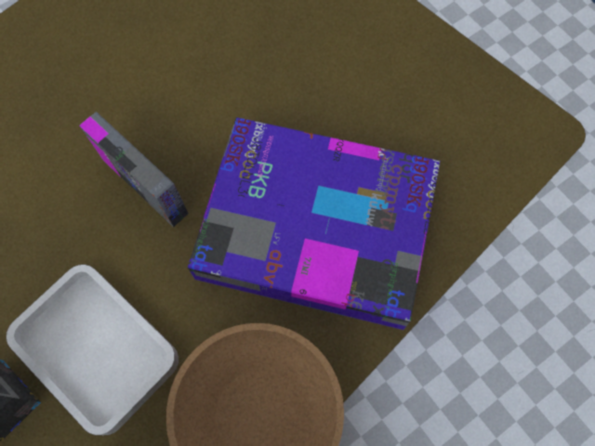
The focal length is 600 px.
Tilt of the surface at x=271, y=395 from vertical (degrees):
90
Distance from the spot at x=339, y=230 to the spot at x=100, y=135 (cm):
13.5
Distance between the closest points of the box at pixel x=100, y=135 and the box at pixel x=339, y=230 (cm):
1.5
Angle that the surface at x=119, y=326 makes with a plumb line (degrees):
90
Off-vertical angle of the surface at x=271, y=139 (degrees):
90
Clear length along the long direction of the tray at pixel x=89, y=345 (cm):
7.0
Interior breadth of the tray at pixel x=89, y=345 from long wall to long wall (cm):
4.9
